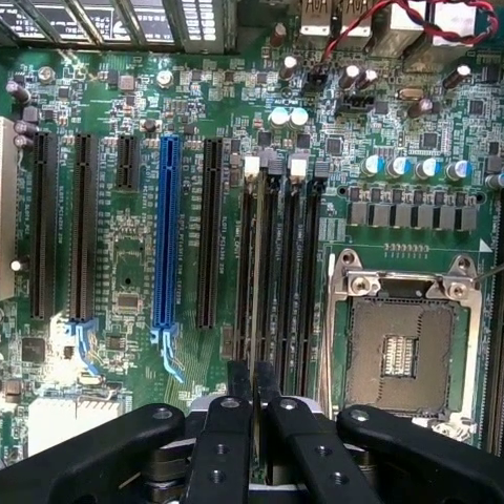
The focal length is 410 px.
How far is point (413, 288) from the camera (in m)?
0.199
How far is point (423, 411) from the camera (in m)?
0.201
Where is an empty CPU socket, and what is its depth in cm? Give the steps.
Location: (401, 352)
Opposite edges: (349, 351), (449, 359)
Size in pixels = √((449 - 349)² + (359 - 351)²) = 100 px
Actual size ≈ 4.9 cm
Distance from the camera = focal length × actual size / size in pixels = 410 × 4.9 / 100 = 20.1 cm
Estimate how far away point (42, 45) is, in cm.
19.8
